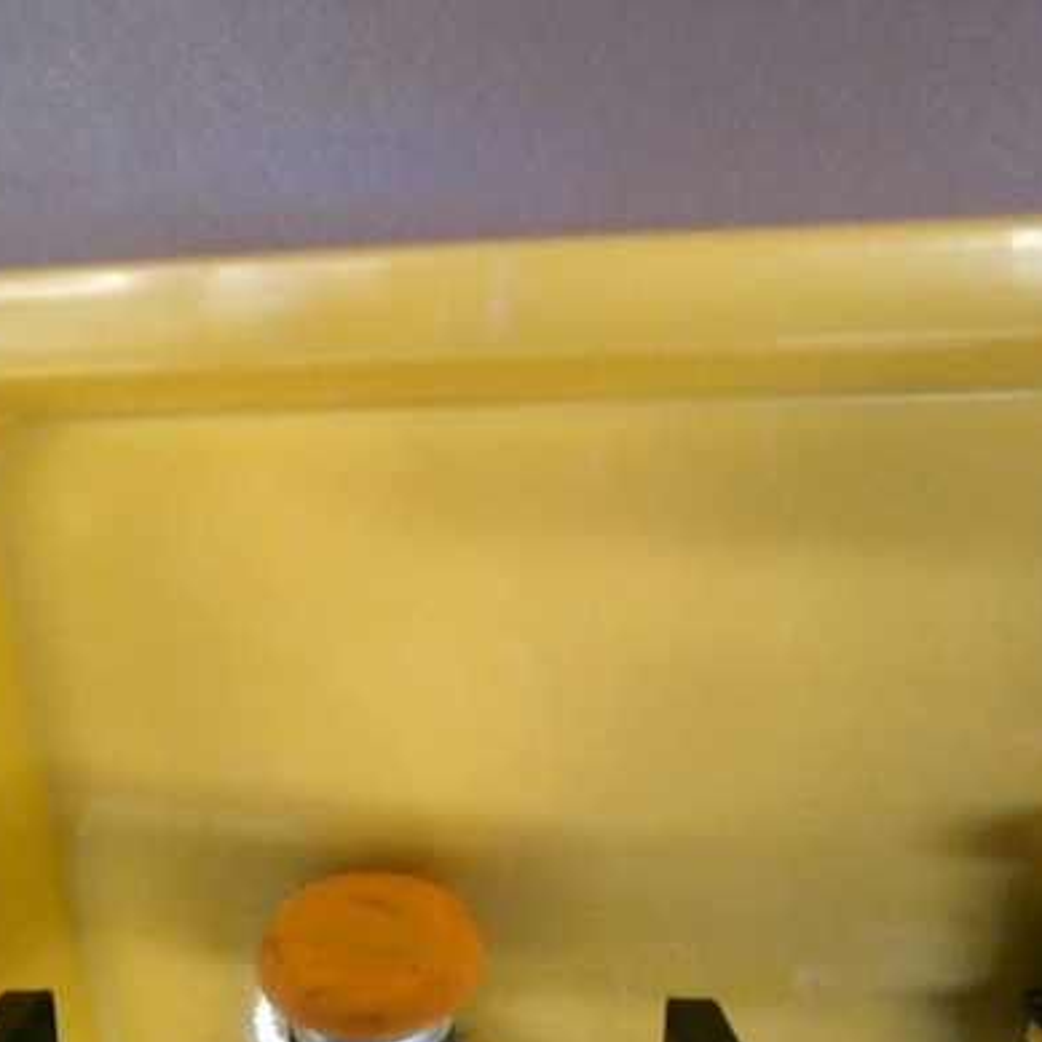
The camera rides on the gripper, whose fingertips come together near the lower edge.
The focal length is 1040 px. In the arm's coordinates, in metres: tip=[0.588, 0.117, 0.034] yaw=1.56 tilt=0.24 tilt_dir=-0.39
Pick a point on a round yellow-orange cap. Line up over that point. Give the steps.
Round yellow-orange cap: at (370, 1032)
Going straight down, the gripper lands at: (378, 996)
Offset right in the picture ~ -0.001 m
Offset up in the picture ~ -0.004 m
Picture right, in the arm's axes = (cos(yaw), sin(yaw)) = (cos(1.56), sin(1.56)) = (0.011, 1.000)
Picture up, in the arm's axes = (-sin(yaw), cos(yaw)) = (-1.000, 0.011)
Move = offset right * picture right + offset up * picture up = -0.001 * (0.011, 1.000) + (-0.004) * (-1.000, 0.011) = (0.004, -0.001) m
Target = tip + move = (0.588, 0.117) + (0.004, -0.001) = (0.592, 0.116) m
Length of the move = sqrt(0.004**2 + (-0.001)**2) = 0.004 m
Lined up before the move (within 0.02 m)? 0.004 < 0.02, so yes
